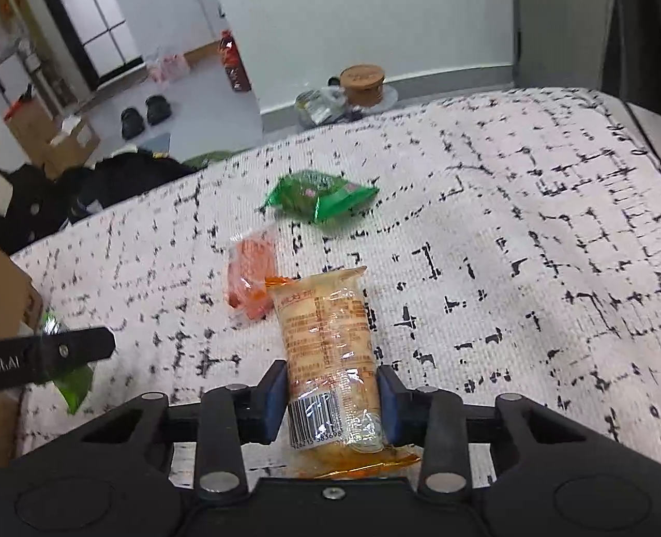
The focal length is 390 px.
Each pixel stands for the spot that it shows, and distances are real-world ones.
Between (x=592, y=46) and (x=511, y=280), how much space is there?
97.8 centimetres

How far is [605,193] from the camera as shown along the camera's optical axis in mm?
202

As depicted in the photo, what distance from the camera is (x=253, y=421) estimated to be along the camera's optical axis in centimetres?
9.1

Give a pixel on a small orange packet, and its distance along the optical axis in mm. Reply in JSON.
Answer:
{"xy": [251, 279], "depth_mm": 219}

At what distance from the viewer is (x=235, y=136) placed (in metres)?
1.316

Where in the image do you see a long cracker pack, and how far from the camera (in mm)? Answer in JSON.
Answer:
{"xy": [331, 352], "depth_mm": 137}

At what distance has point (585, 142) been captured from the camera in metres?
0.233

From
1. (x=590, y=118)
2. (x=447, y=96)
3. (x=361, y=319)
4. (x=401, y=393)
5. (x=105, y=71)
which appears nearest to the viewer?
(x=401, y=393)

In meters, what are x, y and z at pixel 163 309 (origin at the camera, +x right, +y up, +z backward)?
(-0.116, -0.028, -0.250)

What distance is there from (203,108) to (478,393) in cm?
170.8

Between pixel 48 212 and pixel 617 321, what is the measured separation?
1.533m

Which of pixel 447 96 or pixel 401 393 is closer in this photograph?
pixel 401 393

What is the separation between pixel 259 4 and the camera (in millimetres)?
974

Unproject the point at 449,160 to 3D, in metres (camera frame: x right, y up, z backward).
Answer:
(0.078, 0.071, -0.238)

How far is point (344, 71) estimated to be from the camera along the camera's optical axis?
3.596 ft

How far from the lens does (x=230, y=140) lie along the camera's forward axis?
51.50 inches

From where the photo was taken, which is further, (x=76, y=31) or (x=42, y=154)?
(x=76, y=31)

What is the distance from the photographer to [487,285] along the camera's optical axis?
0.188 metres

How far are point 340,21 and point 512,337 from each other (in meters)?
1.187
